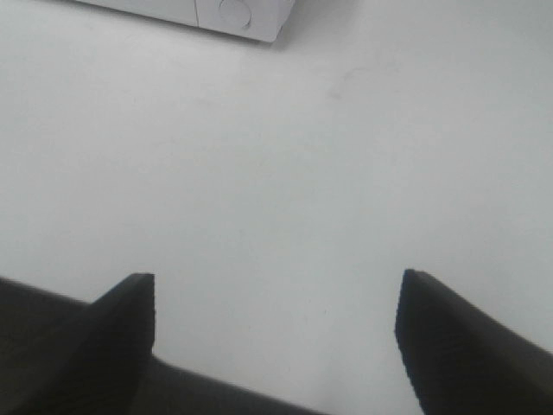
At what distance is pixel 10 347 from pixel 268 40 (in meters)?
0.381

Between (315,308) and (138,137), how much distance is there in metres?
0.244

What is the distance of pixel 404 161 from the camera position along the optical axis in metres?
0.428

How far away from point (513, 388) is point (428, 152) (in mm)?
389

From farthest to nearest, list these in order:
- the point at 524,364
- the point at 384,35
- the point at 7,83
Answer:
the point at 384,35 → the point at 7,83 → the point at 524,364

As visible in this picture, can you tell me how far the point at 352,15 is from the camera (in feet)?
1.795

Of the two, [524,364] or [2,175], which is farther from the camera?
[2,175]

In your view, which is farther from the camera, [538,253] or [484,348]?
[538,253]

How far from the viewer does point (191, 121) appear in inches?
17.76

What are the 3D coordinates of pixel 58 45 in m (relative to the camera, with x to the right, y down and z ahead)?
(-0.255, -0.170, 0.510)

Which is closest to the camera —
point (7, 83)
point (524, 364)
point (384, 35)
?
point (524, 364)

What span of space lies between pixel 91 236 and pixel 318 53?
1.048ft

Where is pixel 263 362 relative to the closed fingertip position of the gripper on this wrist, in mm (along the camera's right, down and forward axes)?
(-10, 98, 205)

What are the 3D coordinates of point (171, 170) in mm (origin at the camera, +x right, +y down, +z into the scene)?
(-102, -19, 418)

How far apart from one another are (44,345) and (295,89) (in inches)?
16.73

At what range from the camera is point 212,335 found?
336 mm

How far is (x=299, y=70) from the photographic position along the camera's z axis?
49.4 centimetres

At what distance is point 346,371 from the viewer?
322mm

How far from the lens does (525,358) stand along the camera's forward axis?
0.076 metres

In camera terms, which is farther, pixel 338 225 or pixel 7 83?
pixel 7 83

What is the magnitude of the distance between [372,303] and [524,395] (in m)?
0.294

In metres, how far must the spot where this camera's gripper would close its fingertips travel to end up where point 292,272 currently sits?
0.246

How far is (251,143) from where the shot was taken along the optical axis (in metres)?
0.436

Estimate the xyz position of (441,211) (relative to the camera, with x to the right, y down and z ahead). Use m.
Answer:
(0.151, 0.019, 0.398)

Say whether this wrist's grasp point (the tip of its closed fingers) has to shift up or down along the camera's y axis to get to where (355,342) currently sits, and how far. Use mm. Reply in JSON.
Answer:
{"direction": "down", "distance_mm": 85}

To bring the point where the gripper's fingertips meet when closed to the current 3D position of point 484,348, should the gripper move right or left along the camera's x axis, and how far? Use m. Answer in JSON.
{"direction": "right", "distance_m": 0.038}

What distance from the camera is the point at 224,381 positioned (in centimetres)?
31.9
